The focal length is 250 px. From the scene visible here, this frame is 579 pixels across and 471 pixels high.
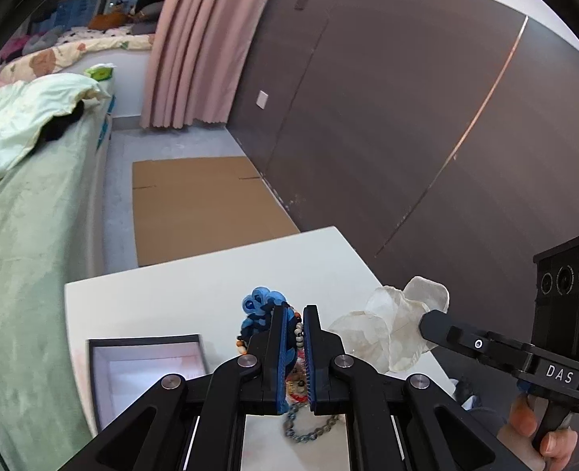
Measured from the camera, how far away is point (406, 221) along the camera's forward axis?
67.6cm

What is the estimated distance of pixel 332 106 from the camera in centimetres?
83.7

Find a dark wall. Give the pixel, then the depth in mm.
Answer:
(412, 130), 608 mm

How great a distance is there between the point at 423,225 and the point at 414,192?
0.099 m

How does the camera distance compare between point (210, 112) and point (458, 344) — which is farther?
point (210, 112)

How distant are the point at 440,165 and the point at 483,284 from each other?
13.35 inches

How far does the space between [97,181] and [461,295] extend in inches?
44.20

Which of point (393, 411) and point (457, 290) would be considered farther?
point (457, 290)

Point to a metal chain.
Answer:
(311, 427)

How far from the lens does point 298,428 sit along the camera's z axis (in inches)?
7.67

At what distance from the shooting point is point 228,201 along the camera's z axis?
3.570 feet

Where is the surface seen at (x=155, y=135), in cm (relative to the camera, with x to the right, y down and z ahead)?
(-83.8, -63.6, 129.9)

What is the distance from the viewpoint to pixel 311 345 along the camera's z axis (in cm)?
8.6

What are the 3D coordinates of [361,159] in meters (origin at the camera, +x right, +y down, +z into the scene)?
(0.239, -0.257, 0.779)

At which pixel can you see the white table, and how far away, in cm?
[171, 303], 24.9 cm

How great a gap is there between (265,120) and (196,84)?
1.704ft

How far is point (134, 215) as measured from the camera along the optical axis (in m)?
0.849

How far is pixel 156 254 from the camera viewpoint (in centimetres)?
77.4

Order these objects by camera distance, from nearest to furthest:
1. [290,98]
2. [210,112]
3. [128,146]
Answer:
[290,98], [128,146], [210,112]

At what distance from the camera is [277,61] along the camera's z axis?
105.7cm

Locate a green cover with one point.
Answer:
(23, 218)
